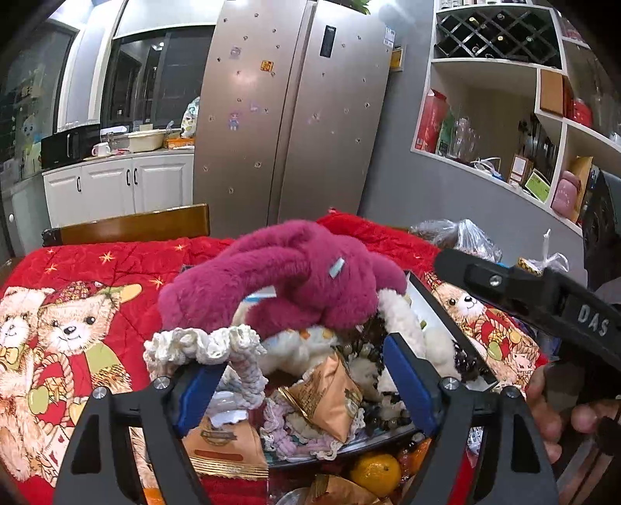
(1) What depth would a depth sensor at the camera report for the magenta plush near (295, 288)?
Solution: 15.9 cm
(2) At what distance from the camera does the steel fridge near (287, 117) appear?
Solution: 94.2 cm
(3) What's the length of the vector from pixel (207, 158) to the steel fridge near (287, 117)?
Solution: 41.8 cm
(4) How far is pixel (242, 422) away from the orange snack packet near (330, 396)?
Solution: 5.4 cm
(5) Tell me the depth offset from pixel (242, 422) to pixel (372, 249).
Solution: 33.8 cm
